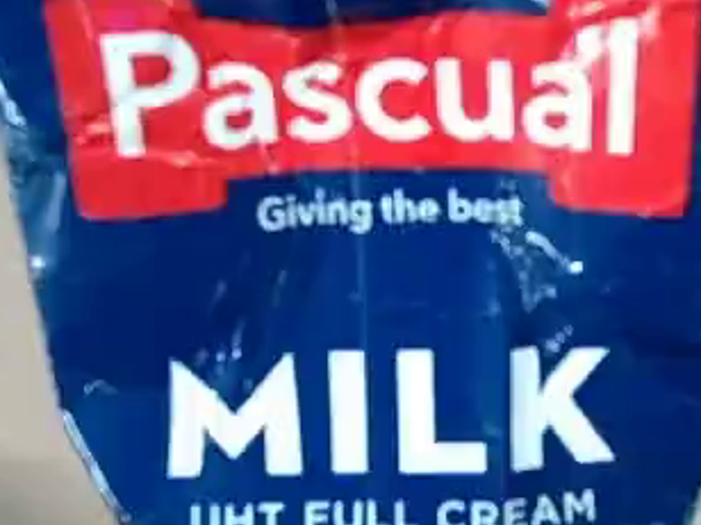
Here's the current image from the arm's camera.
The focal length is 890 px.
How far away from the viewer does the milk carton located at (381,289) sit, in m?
0.07 m

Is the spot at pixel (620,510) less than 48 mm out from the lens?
no

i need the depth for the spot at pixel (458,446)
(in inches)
3 in

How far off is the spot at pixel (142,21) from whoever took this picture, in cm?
7 cm

